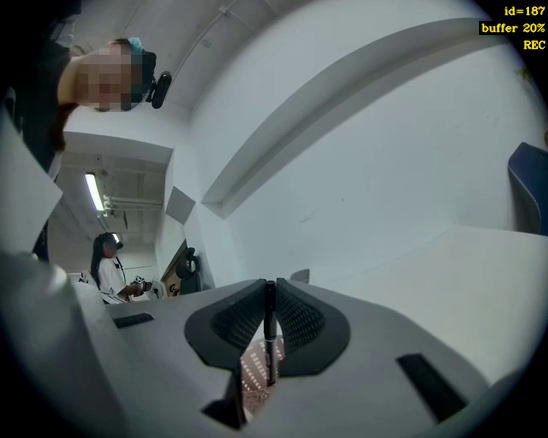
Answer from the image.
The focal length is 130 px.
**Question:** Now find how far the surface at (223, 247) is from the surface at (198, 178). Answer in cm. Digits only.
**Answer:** 59.7

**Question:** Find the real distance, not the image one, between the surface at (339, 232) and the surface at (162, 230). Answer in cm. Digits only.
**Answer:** 353.8

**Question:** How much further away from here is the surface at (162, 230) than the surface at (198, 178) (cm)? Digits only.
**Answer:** 154.8

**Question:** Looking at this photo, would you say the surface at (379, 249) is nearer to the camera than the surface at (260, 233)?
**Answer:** yes

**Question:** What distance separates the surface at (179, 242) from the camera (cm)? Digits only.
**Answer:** 145.7

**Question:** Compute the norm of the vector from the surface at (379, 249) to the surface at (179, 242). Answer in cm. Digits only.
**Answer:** 195.6

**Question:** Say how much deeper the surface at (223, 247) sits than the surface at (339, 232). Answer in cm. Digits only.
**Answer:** 37.3

